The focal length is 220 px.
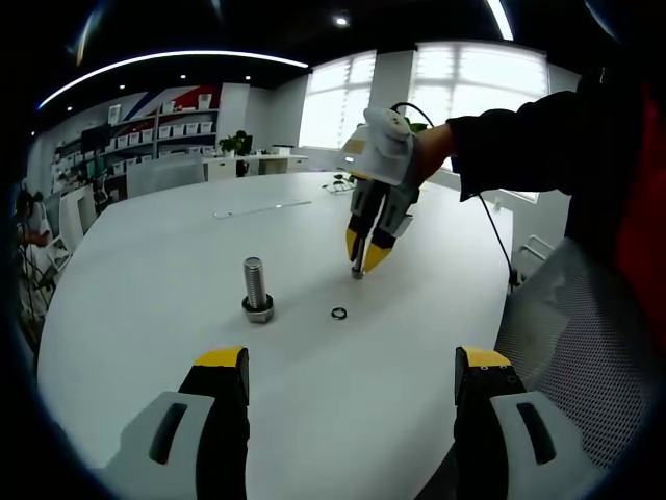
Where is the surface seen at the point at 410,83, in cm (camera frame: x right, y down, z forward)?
(89.3, -235.1, 225.8)

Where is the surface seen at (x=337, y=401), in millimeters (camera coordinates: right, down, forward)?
(-6, 117, 148)

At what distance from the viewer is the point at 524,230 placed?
1760mm

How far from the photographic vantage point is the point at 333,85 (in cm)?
329.4

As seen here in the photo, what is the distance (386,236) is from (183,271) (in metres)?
0.297

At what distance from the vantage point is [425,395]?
15.7 cm

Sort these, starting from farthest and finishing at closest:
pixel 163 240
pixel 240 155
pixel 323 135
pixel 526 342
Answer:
pixel 323 135
pixel 240 155
pixel 163 240
pixel 526 342

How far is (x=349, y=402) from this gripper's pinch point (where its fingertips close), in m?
0.069

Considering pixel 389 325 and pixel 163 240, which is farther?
pixel 163 240

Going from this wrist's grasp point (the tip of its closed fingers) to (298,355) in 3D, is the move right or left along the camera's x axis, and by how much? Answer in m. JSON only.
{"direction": "left", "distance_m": 0.047}

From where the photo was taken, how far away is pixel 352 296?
0.910 feet

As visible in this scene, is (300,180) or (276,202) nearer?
(276,202)

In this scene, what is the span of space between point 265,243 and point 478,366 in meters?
0.372

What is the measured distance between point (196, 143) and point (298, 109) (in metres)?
2.554

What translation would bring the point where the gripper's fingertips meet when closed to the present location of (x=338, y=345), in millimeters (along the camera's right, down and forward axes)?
(-10, 30, 89)

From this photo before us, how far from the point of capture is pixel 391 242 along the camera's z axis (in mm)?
271

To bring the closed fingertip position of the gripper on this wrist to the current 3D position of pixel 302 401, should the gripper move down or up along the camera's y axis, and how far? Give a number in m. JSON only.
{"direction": "down", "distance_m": 0.057}

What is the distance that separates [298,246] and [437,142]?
0.280 m

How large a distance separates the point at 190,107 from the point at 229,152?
8.828ft

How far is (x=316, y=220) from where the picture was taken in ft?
1.710

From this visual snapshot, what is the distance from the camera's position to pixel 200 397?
0.190 feet

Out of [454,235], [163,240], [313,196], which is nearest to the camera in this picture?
[163,240]

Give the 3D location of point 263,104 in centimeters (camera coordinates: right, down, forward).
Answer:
(-222.4, -409.3, 468.2)

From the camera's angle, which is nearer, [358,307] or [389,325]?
[389,325]

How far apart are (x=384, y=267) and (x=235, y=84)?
615.6 centimetres

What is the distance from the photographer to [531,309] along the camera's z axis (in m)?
0.232

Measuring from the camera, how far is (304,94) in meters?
3.842
